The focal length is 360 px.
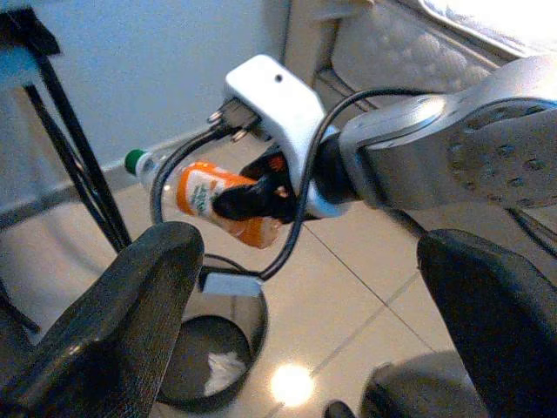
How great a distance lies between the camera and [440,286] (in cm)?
9.1

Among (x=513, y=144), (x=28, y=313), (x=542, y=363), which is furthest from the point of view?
(x=28, y=313)

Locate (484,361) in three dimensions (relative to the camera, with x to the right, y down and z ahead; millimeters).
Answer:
(43, 32, 74)

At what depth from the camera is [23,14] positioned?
331 mm

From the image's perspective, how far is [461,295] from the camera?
3.22 inches

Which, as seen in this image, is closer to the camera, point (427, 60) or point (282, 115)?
point (282, 115)

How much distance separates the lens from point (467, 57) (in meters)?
0.756

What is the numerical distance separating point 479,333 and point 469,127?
0.111 m

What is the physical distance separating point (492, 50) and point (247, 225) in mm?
747

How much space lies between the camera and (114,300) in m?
0.061

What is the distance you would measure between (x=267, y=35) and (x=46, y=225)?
0.755m

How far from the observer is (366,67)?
90.5 cm

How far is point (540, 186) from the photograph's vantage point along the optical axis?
15.0 centimetres

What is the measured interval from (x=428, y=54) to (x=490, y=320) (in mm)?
870

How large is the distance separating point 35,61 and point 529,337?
0.423 meters

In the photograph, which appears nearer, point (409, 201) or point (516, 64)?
point (516, 64)

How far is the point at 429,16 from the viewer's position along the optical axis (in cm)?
78.2

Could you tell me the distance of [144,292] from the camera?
6.6 cm

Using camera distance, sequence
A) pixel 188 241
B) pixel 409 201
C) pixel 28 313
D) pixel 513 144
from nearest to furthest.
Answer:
1. pixel 188 241
2. pixel 513 144
3. pixel 409 201
4. pixel 28 313

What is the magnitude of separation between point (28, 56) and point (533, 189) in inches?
16.37

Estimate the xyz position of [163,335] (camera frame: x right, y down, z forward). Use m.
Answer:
(-0.026, 0.027, 0.077)

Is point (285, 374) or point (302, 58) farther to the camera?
point (302, 58)

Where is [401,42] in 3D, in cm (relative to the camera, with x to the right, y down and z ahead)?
(28.3, -39.2, 82.8)
